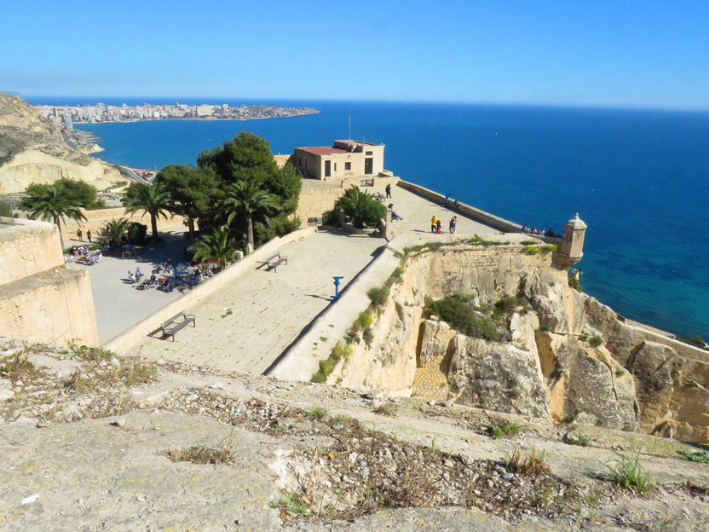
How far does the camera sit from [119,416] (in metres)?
4.99

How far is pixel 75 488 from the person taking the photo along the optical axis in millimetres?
3622

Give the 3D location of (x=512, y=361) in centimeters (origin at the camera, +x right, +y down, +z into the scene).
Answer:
(543, 329, 1651)

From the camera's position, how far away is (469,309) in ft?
56.9

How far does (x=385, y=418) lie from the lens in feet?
19.3

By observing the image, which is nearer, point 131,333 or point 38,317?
point 38,317

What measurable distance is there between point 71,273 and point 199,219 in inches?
614

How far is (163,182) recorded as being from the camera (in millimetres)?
26181

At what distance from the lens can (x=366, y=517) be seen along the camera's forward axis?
3.69 meters

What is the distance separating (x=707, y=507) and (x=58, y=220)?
26.0 metres

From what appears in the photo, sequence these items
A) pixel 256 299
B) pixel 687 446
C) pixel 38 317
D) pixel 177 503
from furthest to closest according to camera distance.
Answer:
pixel 256 299
pixel 38 317
pixel 687 446
pixel 177 503

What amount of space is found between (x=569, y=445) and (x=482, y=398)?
11.1 metres

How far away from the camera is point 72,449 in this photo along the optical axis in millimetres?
4139

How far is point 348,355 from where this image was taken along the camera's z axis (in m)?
11.3

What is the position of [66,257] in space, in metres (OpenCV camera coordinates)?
(-13.63, -0.42, 22.99)

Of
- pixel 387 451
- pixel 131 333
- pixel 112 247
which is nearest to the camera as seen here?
pixel 387 451

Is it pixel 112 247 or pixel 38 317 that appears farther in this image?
pixel 112 247

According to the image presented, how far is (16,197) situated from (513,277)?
47303 mm

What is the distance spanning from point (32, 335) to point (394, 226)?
15.5 meters

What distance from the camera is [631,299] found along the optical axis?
115 ft

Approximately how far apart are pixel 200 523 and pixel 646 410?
21819 millimetres

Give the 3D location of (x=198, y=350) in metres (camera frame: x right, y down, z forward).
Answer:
(-3.52, 1.91, 10.87)

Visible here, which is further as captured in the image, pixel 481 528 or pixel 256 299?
pixel 256 299
